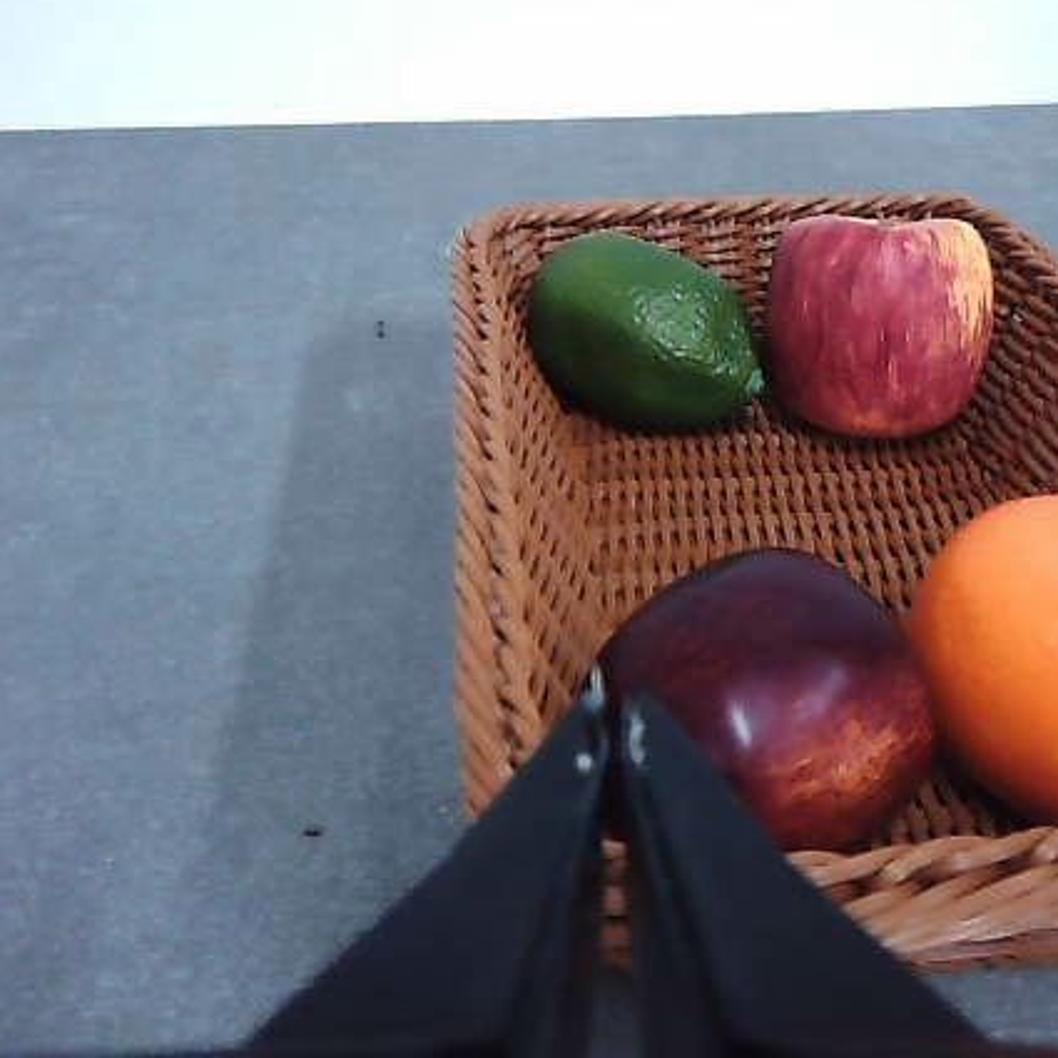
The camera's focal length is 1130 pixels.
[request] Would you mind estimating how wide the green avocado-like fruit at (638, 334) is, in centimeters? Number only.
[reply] 5.6
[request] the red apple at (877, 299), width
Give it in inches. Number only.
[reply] 2.6
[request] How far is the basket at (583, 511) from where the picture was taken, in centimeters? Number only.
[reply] 33.1
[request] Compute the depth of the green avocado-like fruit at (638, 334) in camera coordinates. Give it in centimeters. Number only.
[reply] 34.4
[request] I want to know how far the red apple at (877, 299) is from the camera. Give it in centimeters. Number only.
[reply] 32.9
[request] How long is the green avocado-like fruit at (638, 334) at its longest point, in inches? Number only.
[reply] 3.2
